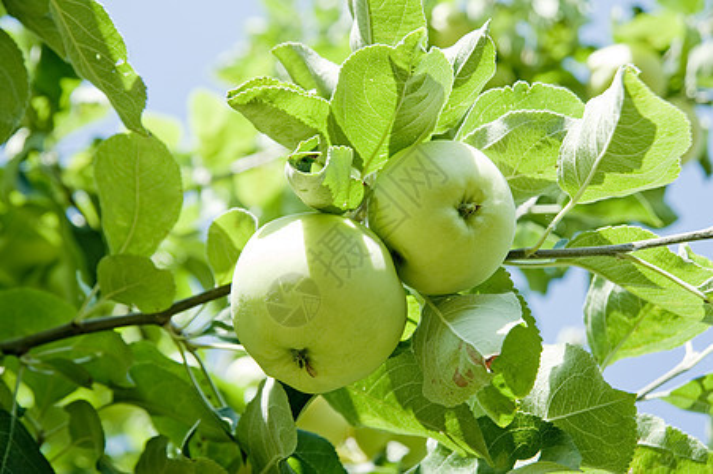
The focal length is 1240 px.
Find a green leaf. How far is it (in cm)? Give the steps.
Pixel: (407, 408)
Edge pixels: (329, 392), (484, 441)
Span in the image = √((484 − 329)² + (441 − 392)²) = 163 px
Physical span ≈ 6.7 cm
Distance = focal length × physical span / span in the image = 1240 × 6.7 / 163 = 51.0 cm
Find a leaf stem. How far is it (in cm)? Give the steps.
Pixel: (204, 373)
Edge pixels: (185, 342), (225, 405)
Span in the image = √((225 − 185)² + (405 − 342)²) = 75 px
Physical span ≈ 3.4 cm
Distance = focal length × physical span / span in the image = 1240 × 3.4 / 75 = 56.2 cm
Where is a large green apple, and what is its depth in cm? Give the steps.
Pixel: (316, 300)
Edge pixels: (269, 223), (362, 376)
Span in the image = √((362 − 269)² + (376 − 223)²) = 179 px
Physical span ≈ 6.4 cm
Distance = focal length × physical span / span in the image = 1240 × 6.4 / 179 = 44.3 cm
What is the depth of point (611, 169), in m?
0.475
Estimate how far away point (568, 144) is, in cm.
47.8
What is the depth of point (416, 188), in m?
0.450
